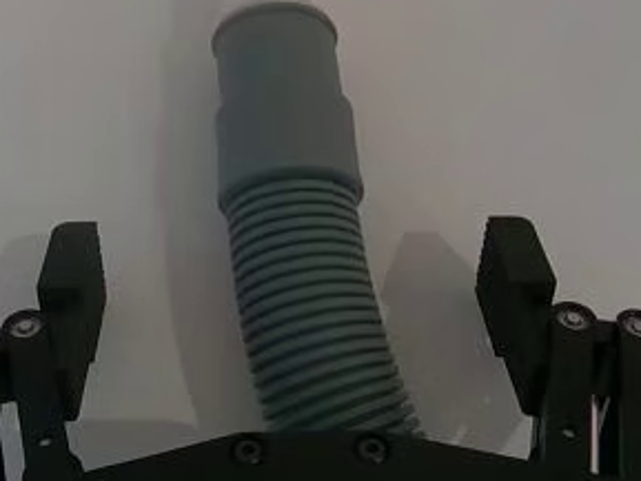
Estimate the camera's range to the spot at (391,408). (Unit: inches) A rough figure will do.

6 inches from the camera.

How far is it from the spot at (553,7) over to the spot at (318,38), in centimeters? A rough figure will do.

~7 centimeters

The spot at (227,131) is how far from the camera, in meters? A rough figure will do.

It's roughly 0.17 meters from the lens.

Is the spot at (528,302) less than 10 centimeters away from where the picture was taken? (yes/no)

No

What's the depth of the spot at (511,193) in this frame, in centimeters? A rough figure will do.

That's 19 centimeters.

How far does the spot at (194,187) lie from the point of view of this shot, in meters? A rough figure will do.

That's 0.19 meters.

